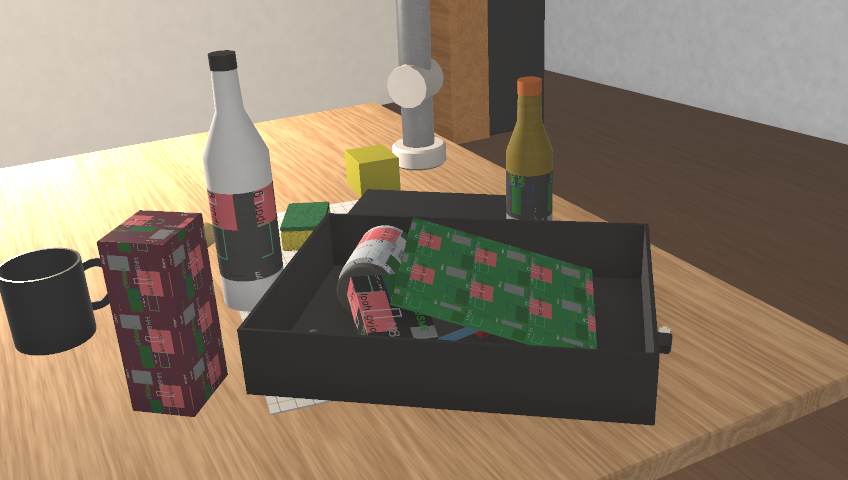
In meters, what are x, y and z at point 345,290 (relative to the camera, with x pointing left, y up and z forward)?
(0.089, -0.057, 0.995)

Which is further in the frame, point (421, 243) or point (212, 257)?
point (212, 257)

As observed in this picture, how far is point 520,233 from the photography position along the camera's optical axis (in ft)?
3.547

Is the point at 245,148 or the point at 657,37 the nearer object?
the point at 245,148

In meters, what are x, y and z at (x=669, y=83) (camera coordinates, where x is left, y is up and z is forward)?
(-1.320, 0.841, 4.729)

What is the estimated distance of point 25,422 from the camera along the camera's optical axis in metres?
0.866

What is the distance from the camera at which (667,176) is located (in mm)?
3700

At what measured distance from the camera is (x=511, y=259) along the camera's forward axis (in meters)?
0.993

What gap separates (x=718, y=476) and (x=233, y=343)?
53.82 inches

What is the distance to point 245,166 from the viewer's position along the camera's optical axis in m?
0.982

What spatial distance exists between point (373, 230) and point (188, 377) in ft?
1.036

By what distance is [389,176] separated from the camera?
138.5 centimetres

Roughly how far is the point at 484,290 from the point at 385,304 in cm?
10.7

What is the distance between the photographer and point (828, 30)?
389.6 centimetres

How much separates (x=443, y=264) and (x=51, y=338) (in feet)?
1.455

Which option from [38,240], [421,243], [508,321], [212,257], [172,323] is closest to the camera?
[172,323]

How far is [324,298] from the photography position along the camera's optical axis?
3.500 ft
